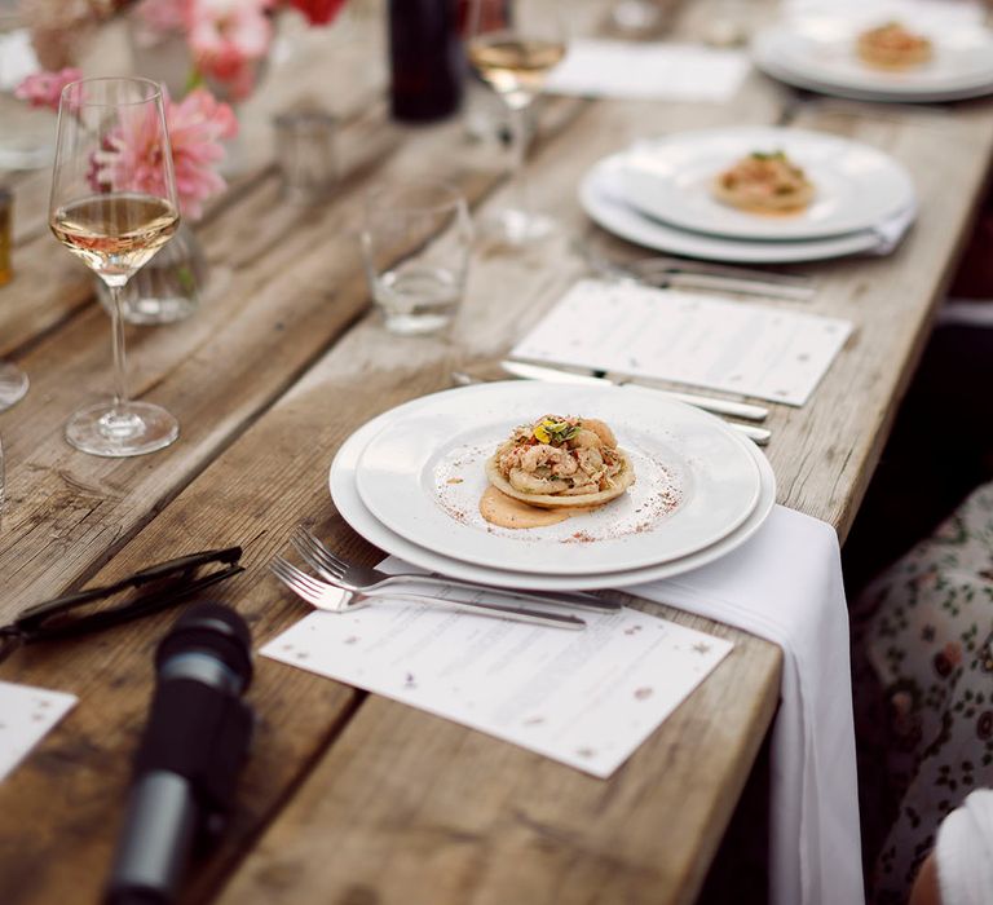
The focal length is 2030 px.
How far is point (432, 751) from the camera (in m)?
1.025
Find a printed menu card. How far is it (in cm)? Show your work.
Location: (513, 672)
Opposite edges: (269, 645), (688, 692)
Size in the image = √((688 − 269)² + (692 − 645)²) = 422 px
Actual size ≈ 22.4 cm
Depth = focal length × actual size / size in the image = 2030 × 22.4 / 422 = 107.8 cm
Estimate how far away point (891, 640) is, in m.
1.487
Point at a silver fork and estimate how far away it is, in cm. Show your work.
Location: (429, 582)
Opposite edges: (290, 541), (618, 608)
Size in the image = √((618 − 290)² + (608 − 541)²) = 335 px
Actual size ≈ 18.9 cm
Depth = focal length × actual size / size in the image = 2030 × 18.9 / 335 = 114.5 cm
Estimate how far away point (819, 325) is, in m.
1.480
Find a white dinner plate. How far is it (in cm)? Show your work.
Location: (515, 578)
Opposite edges: (340, 512), (736, 547)
Size in the image = √((736 − 340)² + (547 − 512)²) = 398 px
Actual size ≈ 22.4 cm
Depth = focal length × actual size / size in the image = 2030 × 22.4 / 398 = 114.3 cm
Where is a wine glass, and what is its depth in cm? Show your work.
Location: (114, 229)
Opposite edges: (109, 79), (122, 454)
Size in the image = √((122 − 109)² + (454 − 79)²) = 375 px
Actual size ≈ 22.8 cm
Depth = focal length × actual size / size in the image = 2030 × 22.8 / 375 = 123.4 cm
